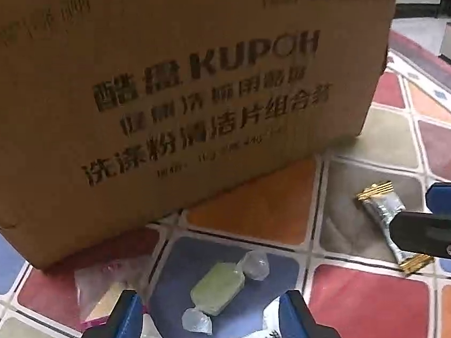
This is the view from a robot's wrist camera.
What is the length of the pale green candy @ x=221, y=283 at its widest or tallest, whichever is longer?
about 2.8 cm

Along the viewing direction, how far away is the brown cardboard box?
about 10.4 cm

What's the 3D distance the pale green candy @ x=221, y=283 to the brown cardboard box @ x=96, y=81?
about 10.3 cm

